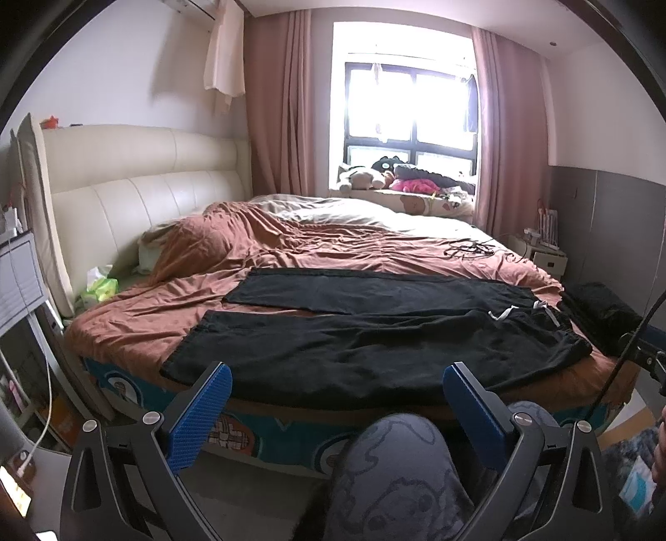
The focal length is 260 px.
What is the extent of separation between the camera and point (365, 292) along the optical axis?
686mm

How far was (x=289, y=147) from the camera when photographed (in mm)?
1700

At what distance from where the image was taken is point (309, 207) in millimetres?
1533

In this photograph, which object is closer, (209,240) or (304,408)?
(304,408)

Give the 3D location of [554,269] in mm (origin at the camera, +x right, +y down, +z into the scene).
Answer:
(1595, -139, 1342)

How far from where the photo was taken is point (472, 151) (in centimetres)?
222.3

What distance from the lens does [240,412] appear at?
0.382 meters

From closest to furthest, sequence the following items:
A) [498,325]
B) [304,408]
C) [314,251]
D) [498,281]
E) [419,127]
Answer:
[304,408], [498,325], [498,281], [314,251], [419,127]

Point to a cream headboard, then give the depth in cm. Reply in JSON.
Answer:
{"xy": [125, 196], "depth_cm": 73.0}

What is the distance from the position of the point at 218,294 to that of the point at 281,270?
22.8 centimetres

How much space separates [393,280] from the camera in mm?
768

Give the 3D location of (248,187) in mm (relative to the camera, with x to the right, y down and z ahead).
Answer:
(-677, -800, 1836)

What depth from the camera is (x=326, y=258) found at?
2.981 ft

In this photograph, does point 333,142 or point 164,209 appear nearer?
point 164,209

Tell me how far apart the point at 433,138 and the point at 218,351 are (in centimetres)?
283.0

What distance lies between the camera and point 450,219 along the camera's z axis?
1.806 metres

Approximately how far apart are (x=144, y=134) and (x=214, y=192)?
0.639 m

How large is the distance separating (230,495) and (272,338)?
1.870ft
